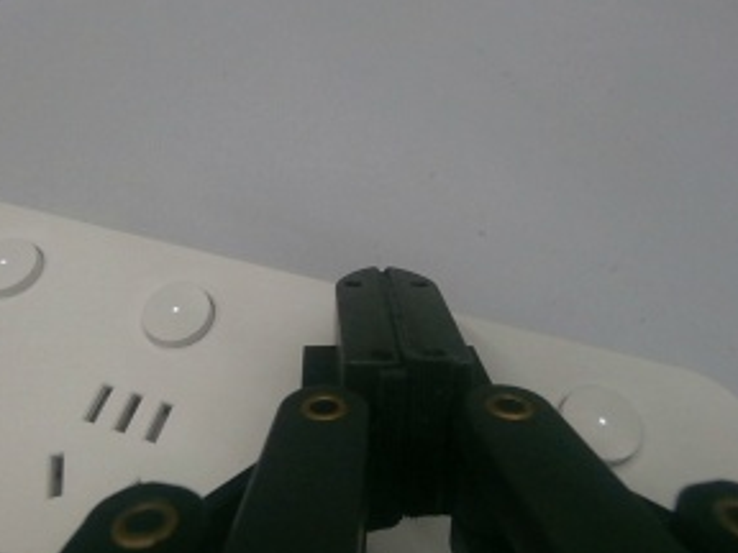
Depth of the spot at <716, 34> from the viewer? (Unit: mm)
About 237 millimeters.
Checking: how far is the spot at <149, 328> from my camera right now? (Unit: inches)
About 4.4 inches.
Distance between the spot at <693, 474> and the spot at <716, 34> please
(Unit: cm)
About 20.6 centimeters.
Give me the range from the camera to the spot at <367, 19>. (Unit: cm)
About 23.3 centimeters.
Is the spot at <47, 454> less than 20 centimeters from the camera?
Yes.
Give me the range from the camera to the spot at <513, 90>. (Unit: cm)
About 21.1 centimeters.
